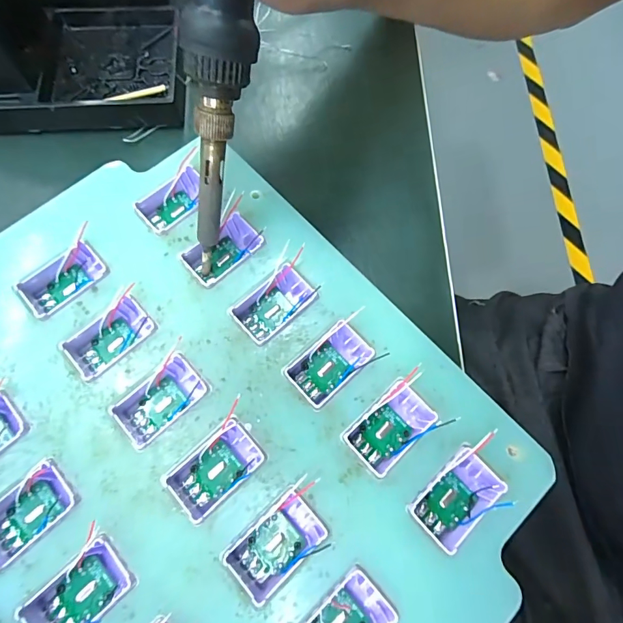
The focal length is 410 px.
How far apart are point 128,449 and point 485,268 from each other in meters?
1.061

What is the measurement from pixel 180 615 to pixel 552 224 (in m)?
1.193

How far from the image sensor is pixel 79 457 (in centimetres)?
14.1

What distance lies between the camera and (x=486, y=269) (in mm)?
1054

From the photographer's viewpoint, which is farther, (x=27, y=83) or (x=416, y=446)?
(x=27, y=83)

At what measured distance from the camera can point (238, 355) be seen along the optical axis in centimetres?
15.4

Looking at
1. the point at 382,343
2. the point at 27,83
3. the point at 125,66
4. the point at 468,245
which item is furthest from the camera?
the point at 468,245

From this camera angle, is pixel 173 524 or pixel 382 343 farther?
pixel 382 343

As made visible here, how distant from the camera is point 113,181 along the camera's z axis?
0.177 metres

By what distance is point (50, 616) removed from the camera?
0.436ft

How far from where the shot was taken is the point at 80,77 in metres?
0.223

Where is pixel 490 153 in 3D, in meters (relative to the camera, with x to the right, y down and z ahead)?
(0.502, -0.444, 1.143)

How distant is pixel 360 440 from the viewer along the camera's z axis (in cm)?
15.3

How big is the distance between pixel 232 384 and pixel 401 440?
2.61 inches

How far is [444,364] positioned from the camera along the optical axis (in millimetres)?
155

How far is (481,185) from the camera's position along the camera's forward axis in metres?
1.141

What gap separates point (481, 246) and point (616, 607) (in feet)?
3.002

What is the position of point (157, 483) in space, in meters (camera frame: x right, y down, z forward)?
(-0.053, 0.059, 0.140)

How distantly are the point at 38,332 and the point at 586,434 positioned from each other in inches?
13.96

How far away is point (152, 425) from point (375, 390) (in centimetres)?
8.5

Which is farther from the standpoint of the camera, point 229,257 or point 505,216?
point 505,216

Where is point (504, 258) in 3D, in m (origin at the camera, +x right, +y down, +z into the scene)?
(0.501, -0.138, 1.060)

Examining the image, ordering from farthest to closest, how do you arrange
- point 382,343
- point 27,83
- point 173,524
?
point 27,83 → point 382,343 → point 173,524
